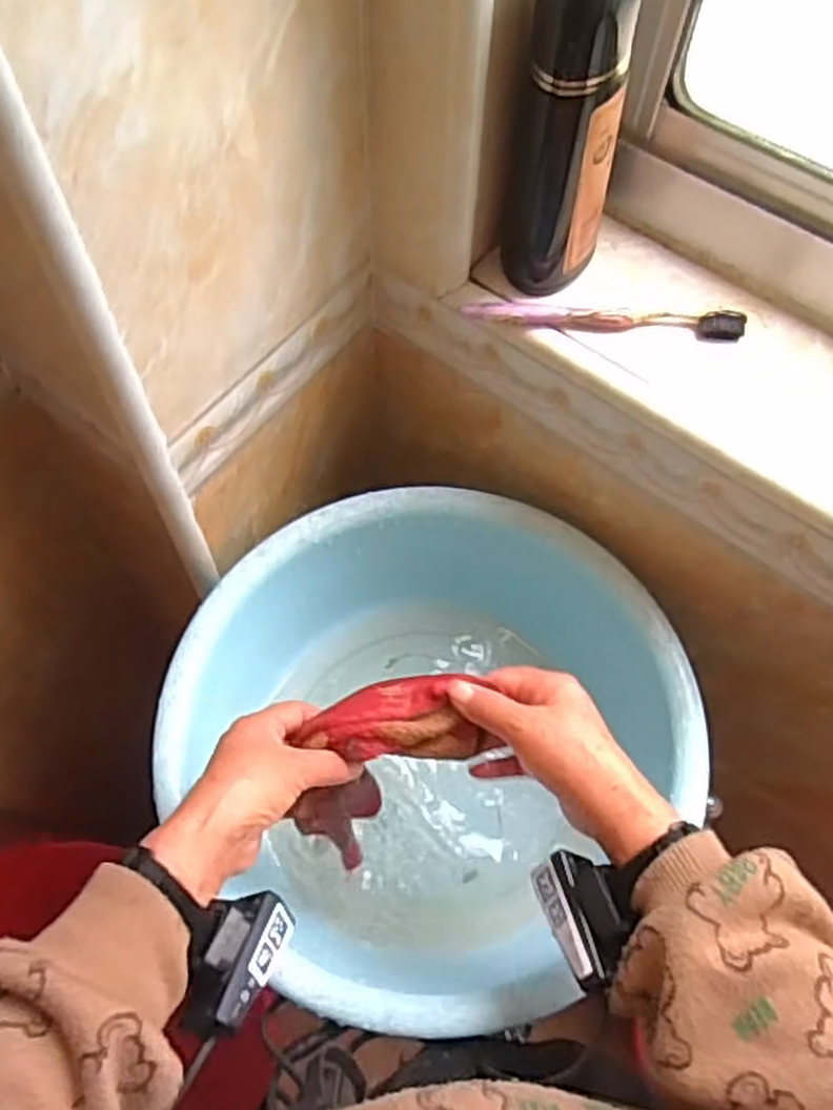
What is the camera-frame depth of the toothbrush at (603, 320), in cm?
54.4
